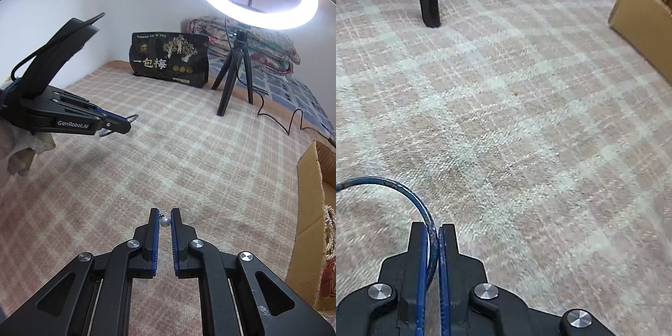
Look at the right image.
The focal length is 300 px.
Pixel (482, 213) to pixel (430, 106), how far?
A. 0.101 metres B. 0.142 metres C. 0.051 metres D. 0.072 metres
D
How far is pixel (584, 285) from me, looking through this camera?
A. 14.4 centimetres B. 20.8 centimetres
A
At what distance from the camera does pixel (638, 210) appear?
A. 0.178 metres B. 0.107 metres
A
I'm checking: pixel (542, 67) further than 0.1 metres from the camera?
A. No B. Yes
B
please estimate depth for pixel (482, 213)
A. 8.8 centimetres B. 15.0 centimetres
B
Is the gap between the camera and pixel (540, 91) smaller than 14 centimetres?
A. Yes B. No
B
